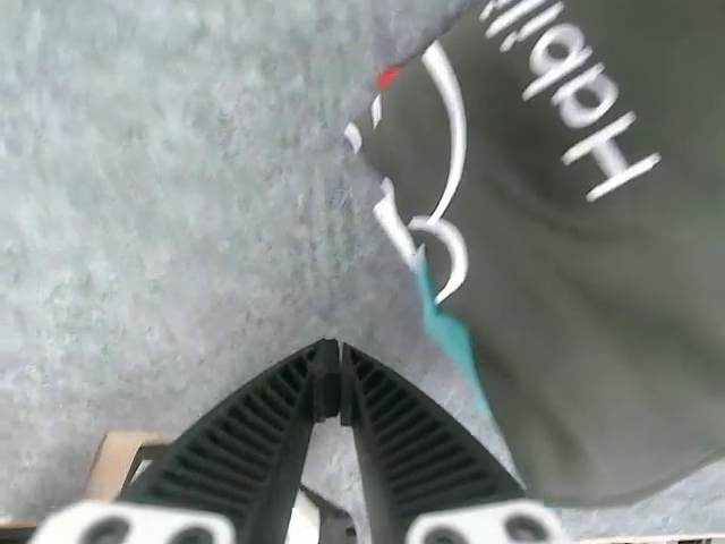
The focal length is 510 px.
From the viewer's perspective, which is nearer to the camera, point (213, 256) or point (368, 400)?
point (368, 400)

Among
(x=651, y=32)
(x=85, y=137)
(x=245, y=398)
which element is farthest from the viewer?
(x=85, y=137)

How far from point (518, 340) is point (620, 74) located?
91 millimetres

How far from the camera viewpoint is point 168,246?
225 mm

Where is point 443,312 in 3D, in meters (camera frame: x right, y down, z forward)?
(0.026, 0.015, 0.192)

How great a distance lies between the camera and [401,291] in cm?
23.4

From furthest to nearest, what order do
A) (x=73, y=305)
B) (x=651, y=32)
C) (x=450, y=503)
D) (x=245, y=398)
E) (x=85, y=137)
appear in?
(x=73, y=305)
(x=85, y=137)
(x=651, y=32)
(x=245, y=398)
(x=450, y=503)

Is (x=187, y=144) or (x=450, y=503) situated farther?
(x=187, y=144)

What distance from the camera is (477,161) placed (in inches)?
6.61

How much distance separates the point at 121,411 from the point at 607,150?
9.57 inches

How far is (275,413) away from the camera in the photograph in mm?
107

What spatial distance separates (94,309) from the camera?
23.5cm

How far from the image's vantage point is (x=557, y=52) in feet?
0.497

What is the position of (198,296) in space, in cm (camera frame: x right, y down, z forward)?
(-7.9, 1.1, 23.2)

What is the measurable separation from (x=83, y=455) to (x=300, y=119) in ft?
0.675

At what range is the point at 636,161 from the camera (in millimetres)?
154

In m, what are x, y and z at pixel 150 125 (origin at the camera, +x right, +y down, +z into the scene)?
(-0.090, -0.060, 0.207)

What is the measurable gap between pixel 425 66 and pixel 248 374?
6.31 inches

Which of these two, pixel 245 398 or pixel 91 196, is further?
pixel 91 196

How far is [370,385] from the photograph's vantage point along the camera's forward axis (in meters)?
0.115

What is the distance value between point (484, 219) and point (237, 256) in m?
0.112

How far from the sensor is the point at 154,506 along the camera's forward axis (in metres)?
0.078

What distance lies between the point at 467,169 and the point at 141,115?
0.436 ft
